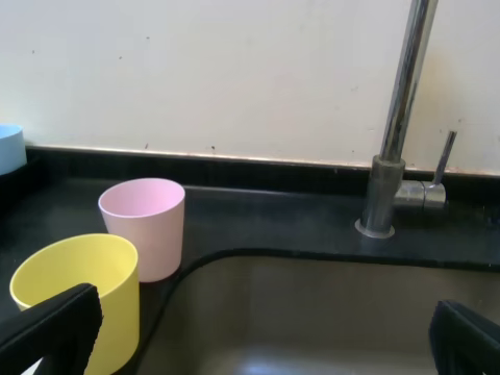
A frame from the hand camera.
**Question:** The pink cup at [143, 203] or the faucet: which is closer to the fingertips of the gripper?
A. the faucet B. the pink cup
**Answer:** B

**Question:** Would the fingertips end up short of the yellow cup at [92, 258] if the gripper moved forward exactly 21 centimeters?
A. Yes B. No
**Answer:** B

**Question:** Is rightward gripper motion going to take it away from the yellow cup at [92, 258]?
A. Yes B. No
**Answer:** A

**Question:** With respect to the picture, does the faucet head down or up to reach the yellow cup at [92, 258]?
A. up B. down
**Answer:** B

